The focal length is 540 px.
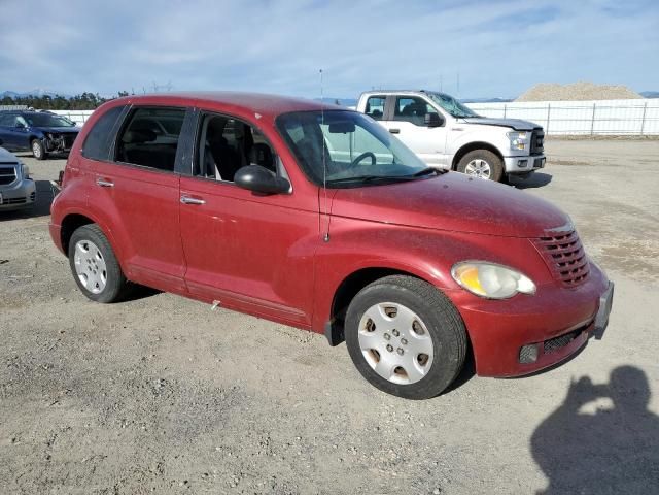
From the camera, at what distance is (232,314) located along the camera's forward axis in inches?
182

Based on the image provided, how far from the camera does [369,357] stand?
3.35m

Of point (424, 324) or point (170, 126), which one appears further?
point (170, 126)

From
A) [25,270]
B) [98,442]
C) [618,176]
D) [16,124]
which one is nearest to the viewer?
[98,442]

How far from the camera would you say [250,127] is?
392cm

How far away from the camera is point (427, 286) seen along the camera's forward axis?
3068mm

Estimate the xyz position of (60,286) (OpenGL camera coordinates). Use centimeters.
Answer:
(-270, -39, -543)

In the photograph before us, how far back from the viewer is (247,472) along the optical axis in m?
2.66

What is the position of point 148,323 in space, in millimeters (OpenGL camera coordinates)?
(-1493, -625, -4477)

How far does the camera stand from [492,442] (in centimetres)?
290

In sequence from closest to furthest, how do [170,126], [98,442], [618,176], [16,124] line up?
1. [98,442]
2. [170,126]
3. [618,176]
4. [16,124]

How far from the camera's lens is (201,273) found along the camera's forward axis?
406 cm

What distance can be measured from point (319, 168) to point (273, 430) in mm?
1684

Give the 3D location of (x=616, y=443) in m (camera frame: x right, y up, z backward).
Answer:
(1.51, -1.03, -2.85)

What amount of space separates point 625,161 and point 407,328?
53.3ft

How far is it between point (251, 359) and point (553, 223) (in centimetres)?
221

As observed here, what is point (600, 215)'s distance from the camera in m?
8.50

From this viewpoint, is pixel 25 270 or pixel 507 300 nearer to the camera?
pixel 507 300

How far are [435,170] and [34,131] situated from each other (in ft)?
55.9

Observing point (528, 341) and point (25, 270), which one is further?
point (25, 270)

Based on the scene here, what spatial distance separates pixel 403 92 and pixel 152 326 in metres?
8.47

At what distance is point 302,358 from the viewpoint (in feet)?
12.7

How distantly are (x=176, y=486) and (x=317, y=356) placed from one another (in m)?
1.52
